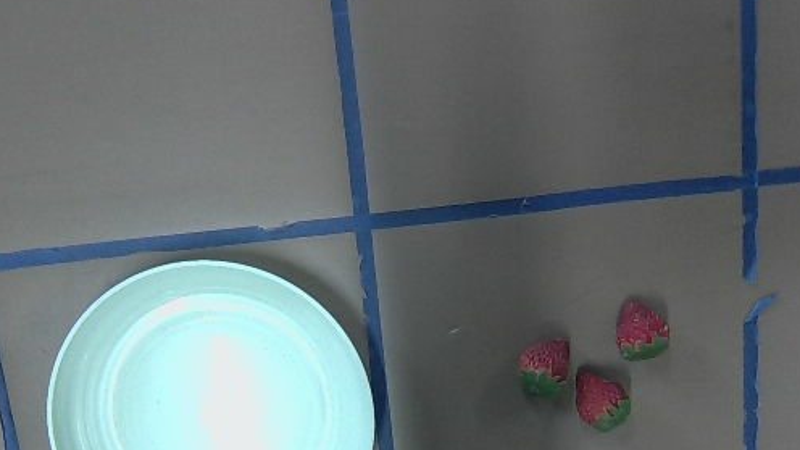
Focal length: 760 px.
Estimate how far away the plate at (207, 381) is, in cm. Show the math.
Real size ≈ 19.8 cm
Edge pixels: (48, 390), (374, 438)
Size in the image = √((374 - 48)² + (438 - 390)²) = 330 px
Distance from the camera = focal length × real size / size in the image = 760 × 19.8 / 330 = 45.6 cm
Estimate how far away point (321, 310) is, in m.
0.44
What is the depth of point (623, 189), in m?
0.46
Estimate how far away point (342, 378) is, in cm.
46.1
